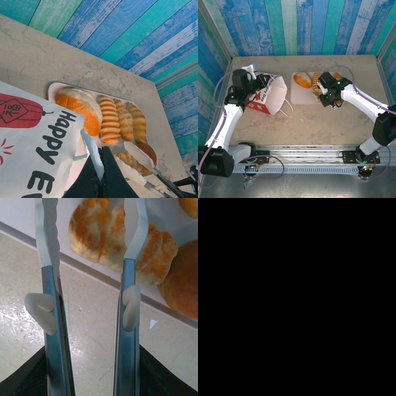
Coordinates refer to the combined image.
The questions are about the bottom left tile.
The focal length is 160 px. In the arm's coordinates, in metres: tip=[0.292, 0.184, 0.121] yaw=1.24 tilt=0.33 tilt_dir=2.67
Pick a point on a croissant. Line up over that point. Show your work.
Croissant: at (98, 239)
Spot straight below the gripper: (88, 307)
Gap right in the picture ≈ 0.009 m
Gap up in the picture ≈ 0.075 m
Picture right, in the arm's axes = (cos(yaw), sin(yaw)) = (cos(1.24), sin(1.24)) = (0.325, 0.946)
Picture up, in the arm's axes = (-sin(yaw), cos(yaw)) = (-0.946, 0.325)
Move = gap right × picture right + gap up × picture up = 0.009 × (0.325, 0.946) + 0.075 × (-0.946, 0.325) = (-0.068, 0.033) m
Target = tip + move = (0.292, 0.184) + (-0.068, 0.033) = (0.224, 0.217) m
Length of the move = √((-0.068)² + 0.033²) = 0.076 m
Already lined up (within 0.02 m)? 0.076 ≥ 0.02, so no
